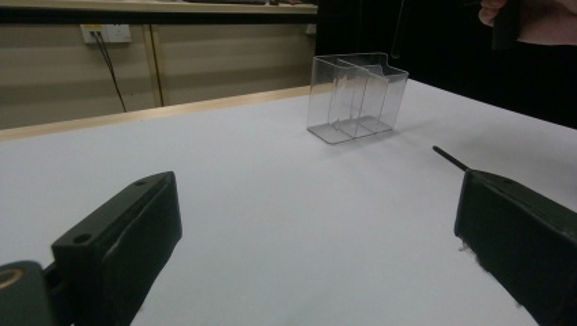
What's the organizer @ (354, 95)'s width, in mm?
roughly 132 millimeters
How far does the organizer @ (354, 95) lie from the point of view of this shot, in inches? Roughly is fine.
roughly 14 inches
